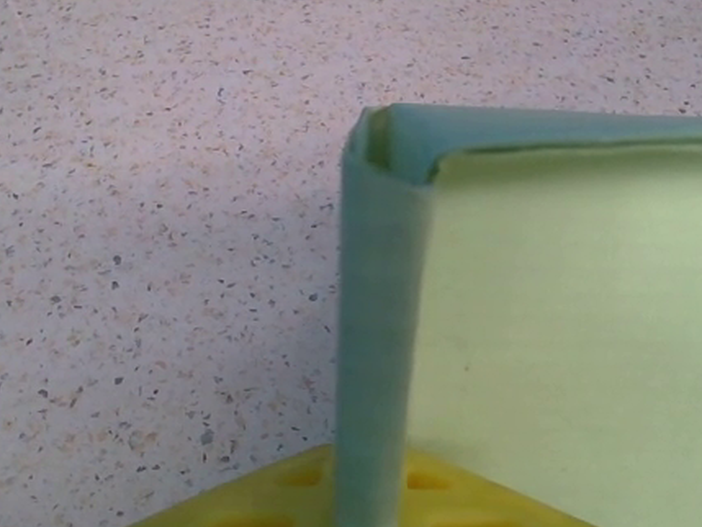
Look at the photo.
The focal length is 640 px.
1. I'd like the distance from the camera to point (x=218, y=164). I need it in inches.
That's 11 in.
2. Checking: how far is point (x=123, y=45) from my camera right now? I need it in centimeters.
It's 33 cm away.
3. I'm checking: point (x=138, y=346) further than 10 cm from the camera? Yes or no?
yes
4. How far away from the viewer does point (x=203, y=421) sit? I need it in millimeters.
Point (x=203, y=421) sits about 214 mm away.
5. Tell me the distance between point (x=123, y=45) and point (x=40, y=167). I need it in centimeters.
Roughly 9 cm.
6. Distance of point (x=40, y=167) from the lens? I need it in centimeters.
Its depth is about 28 cm.
